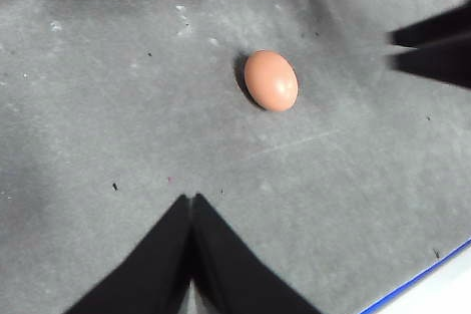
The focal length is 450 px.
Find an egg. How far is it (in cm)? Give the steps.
Location: (270, 75)
Edge pixels: (271, 51), (271, 109)
Size in the image = 109 - 51 = 58 px
True size ~ 5.5 cm
Depth = focal length * true size / size in the image = 450 * 5.5 / 58 = 42.7 cm
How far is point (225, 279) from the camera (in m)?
0.078
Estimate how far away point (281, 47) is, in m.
0.474
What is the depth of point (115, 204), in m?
0.318
